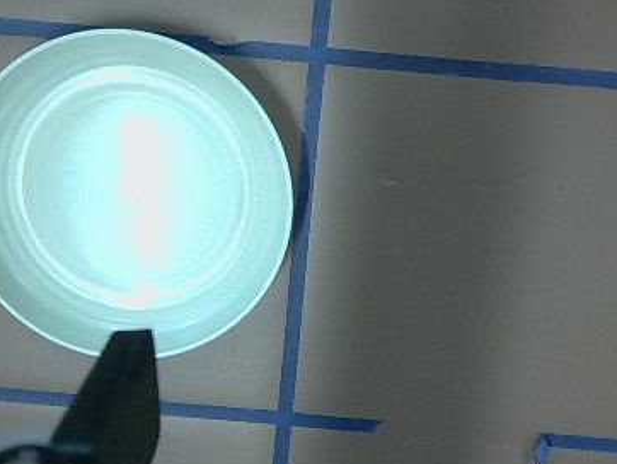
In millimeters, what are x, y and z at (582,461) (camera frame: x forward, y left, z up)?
(532, -180, -150)

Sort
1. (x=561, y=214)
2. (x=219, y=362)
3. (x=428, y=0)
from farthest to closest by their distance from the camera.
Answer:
1. (x=219, y=362)
2. (x=561, y=214)
3. (x=428, y=0)

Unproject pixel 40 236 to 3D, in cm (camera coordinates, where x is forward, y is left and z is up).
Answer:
(49.0, 16.2, -0.2)

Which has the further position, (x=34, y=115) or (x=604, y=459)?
(x=604, y=459)

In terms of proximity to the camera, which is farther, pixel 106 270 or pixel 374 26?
pixel 106 270

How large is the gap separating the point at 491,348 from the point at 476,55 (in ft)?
0.609

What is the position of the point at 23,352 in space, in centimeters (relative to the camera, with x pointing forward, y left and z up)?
(52.4, 18.2, -7.6)

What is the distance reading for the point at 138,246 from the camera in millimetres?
491

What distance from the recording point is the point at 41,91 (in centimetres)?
45.8

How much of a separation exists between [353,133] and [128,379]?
0.355m

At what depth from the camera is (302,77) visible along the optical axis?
46.2cm

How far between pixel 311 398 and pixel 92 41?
25.9 cm

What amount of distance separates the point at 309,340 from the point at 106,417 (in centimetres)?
39.7

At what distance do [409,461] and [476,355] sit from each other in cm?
8.6

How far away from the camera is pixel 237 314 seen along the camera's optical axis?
48.4 cm

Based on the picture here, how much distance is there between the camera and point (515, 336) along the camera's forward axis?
506 mm

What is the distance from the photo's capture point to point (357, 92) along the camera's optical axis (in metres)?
0.463

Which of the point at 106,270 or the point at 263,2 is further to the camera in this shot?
the point at 106,270

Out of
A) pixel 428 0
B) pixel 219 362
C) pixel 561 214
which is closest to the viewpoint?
pixel 428 0

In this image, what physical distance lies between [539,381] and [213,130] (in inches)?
10.24

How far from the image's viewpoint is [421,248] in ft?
1.610

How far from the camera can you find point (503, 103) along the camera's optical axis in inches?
18.16

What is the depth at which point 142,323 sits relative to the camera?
499mm
